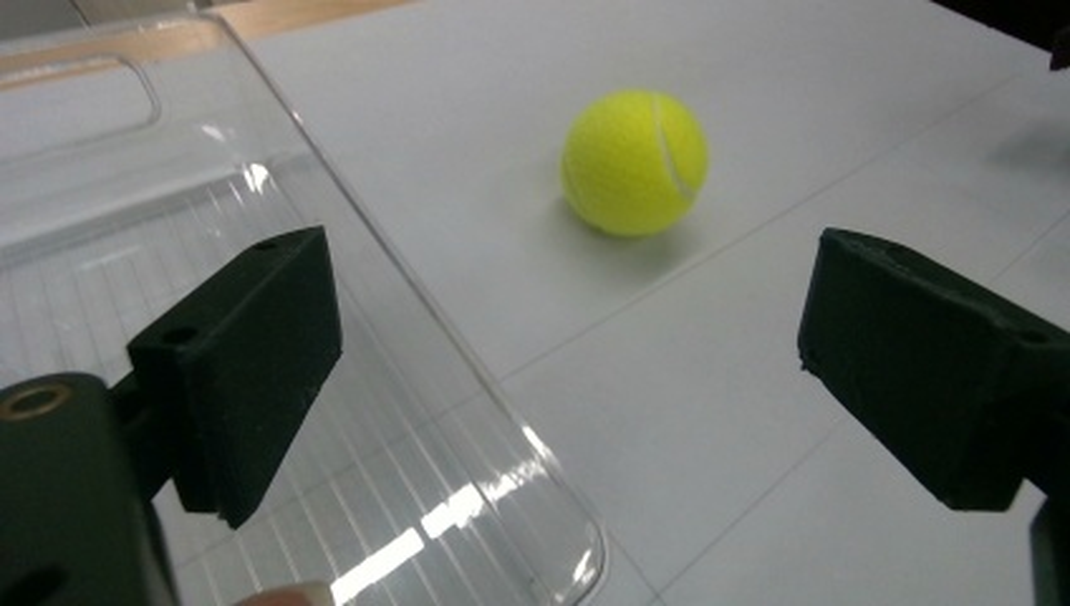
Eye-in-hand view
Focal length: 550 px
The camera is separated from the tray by 27.1 centimetres.
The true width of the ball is 6.4 centimetres.
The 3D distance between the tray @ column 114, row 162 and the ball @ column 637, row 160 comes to 25.6 centimetres.
